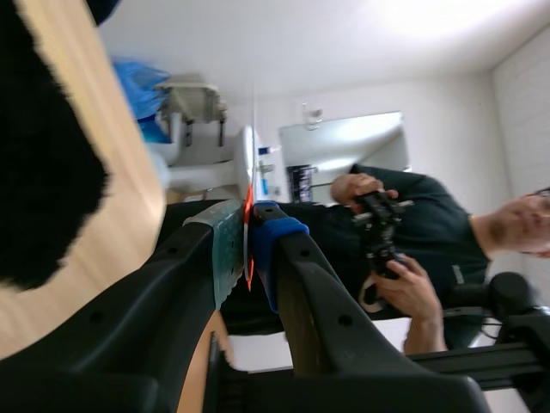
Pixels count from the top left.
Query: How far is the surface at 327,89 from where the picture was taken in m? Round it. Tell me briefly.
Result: That's 2.4 m.
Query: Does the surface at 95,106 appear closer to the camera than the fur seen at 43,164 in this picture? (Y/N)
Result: N
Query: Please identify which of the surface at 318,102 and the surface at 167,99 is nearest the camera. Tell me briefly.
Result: The surface at 167,99 is nearer the lens.
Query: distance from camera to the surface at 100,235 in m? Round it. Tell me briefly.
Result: Somewhere near 0.4 m.
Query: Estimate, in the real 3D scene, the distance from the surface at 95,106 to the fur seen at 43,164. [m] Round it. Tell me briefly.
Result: It comes to 0.3 m.
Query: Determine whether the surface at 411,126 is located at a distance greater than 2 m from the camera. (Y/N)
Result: Y
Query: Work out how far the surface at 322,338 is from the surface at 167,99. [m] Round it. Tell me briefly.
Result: Approximately 2.2 m.
